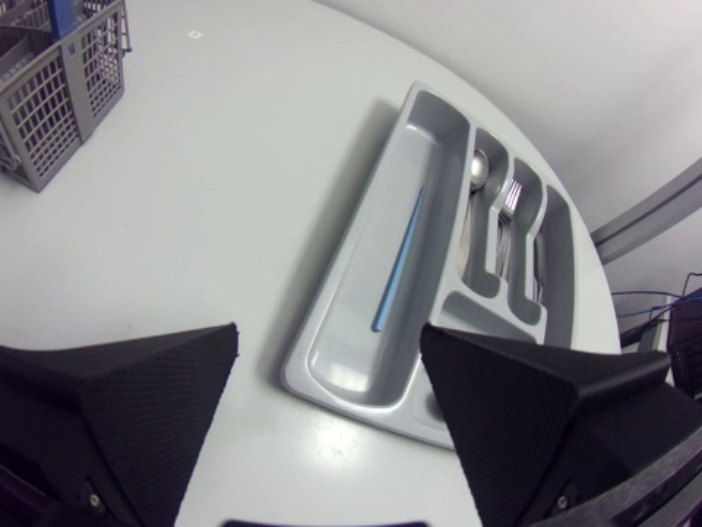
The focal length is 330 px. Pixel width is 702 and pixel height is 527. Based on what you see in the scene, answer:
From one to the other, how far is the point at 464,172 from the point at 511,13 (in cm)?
40.8

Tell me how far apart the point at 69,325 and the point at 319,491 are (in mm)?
216

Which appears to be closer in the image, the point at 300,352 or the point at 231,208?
the point at 300,352

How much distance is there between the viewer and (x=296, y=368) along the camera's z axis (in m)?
0.199

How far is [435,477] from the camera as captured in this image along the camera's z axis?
9.31 inches

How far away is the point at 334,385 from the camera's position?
235 mm

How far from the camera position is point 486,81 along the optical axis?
22.04 inches

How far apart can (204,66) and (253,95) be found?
0.079 metres

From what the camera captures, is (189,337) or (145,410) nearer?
(145,410)

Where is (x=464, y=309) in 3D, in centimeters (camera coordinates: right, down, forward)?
(9.8, 4.1, 27.6)

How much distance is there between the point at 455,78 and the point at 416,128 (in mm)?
247

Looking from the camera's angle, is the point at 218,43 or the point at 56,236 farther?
the point at 218,43

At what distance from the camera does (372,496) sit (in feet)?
0.695

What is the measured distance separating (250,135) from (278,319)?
0.592ft

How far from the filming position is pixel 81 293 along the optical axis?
0.599ft

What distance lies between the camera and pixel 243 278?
0.792 feet

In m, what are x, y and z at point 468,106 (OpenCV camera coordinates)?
(0.205, -0.266, 0.500)

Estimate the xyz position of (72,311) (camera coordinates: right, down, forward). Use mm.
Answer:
(-199, 38, 175)

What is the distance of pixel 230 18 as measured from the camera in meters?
0.367

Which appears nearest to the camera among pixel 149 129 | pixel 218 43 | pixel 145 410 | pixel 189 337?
pixel 145 410

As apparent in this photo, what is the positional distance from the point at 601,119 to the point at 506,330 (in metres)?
0.595

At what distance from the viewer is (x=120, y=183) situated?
224 millimetres

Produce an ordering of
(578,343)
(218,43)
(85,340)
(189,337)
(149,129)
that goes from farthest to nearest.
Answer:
1. (578,343)
2. (218,43)
3. (149,129)
4. (85,340)
5. (189,337)
